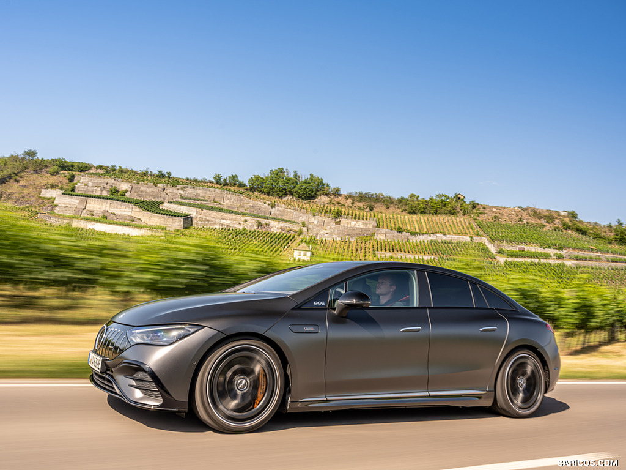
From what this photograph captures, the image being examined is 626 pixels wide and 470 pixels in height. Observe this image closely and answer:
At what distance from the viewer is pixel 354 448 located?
383 cm

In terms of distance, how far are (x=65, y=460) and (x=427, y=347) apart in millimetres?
3074

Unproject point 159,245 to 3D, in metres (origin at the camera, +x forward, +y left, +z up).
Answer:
(9.66, 2.94, -0.19)

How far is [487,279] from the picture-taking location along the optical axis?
40.0ft

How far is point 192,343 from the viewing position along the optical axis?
151 inches

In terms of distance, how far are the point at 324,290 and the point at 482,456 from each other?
181 cm

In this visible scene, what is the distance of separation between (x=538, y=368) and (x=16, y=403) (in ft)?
16.8

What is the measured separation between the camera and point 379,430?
437 centimetres

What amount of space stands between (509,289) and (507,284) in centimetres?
19

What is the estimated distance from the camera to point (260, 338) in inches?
161

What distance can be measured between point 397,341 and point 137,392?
2239mm

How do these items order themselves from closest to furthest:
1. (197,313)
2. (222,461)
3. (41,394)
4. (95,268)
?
(222,461) → (197,313) → (41,394) → (95,268)

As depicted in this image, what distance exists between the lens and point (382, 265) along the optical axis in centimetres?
495

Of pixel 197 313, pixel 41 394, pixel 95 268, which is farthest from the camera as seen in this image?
pixel 95 268

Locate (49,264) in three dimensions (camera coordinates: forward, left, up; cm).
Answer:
(829, 435, -49)

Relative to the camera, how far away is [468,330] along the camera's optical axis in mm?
5004

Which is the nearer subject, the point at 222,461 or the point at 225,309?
the point at 222,461

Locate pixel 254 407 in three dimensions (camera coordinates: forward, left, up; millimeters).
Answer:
(4043, 475, -1389)

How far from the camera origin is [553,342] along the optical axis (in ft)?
18.2

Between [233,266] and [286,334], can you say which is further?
[233,266]

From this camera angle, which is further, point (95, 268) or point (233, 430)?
point (95, 268)

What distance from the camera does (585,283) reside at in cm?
1383

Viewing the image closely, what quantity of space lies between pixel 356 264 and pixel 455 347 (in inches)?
49.1
